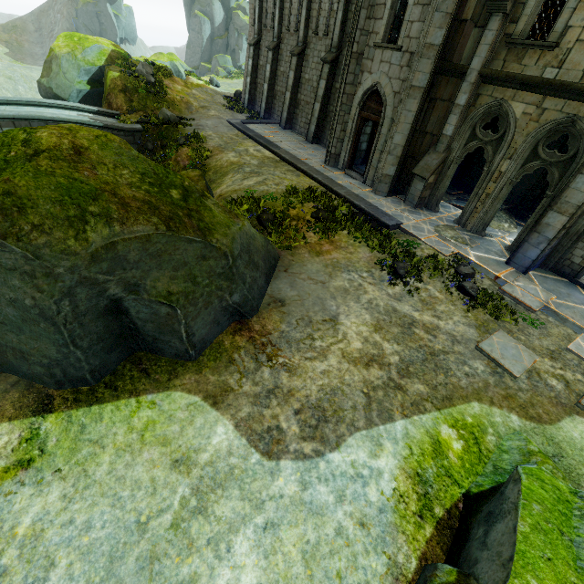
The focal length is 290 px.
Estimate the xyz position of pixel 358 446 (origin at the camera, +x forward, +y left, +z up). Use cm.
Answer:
(513, -116, -272)

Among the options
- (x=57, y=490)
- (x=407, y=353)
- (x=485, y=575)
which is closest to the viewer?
(x=485, y=575)

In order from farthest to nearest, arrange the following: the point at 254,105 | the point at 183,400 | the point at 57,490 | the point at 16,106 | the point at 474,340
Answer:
the point at 254,105
the point at 16,106
the point at 474,340
the point at 183,400
the point at 57,490

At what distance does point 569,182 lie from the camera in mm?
8312

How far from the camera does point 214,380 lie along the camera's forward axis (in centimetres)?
571

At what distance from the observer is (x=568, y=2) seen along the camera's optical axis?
7.93 meters

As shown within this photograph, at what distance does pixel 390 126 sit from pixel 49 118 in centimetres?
1638

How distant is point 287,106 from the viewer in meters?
20.0

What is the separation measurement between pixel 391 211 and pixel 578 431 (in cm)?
897

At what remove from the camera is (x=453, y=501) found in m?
4.88

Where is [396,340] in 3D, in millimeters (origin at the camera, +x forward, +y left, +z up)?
(7176, -2568, -1200)

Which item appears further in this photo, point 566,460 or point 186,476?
point 566,460

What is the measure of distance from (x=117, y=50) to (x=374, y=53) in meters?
19.1

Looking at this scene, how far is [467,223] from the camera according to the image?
11648mm

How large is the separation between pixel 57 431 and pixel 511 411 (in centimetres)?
840

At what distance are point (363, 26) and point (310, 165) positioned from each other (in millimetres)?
5741

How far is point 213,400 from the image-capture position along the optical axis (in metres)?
5.42

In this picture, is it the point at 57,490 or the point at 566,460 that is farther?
the point at 566,460

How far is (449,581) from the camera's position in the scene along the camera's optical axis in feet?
12.2

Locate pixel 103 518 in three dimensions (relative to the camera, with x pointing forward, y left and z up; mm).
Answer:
(3951, 2550, -3068)

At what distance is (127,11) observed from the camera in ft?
196

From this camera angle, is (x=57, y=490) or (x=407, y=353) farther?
(x=407, y=353)

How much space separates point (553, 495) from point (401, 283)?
5.72 metres
